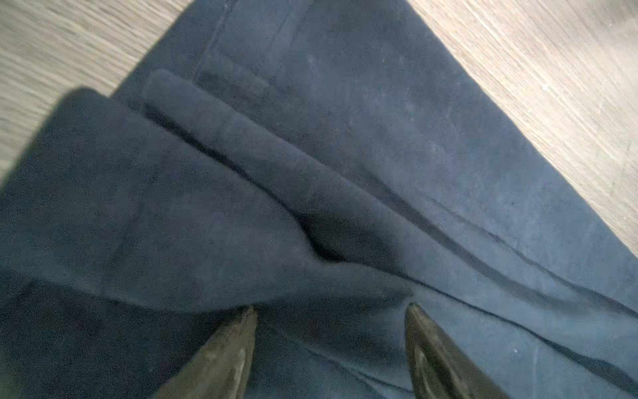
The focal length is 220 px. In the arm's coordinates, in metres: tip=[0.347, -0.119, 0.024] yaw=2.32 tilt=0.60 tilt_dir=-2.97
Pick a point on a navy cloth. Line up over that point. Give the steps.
Navy cloth: pixel (297, 169)
Where the gripper would land: (316, 316)
Offset right in the image ~ -0.009 m
Offset up in the image ~ 0.061 m
Image right, in the arm's axes = (cos(yaw), sin(yaw)) = (cos(2.32), sin(2.32)) = (-0.681, 0.732)
Image up, in the arm's axes = (-sin(yaw), cos(yaw)) = (-0.732, -0.681)
Move = offset right * image right + offset up * image up = -0.009 * (-0.681, 0.732) + 0.061 * (-0.732, -0.681) = (-0.039, -0.048) m
New position = tip + move = (0.347, -0.119) + (-0.039, -0.048) = (0.308, -0.167) m
Distance to move = sqrt((-0.039)**2 + (-0.048)**2) = 0.062 m
Lined up before the move (within 0.02 m)? 0.062 >= 0.02, so no
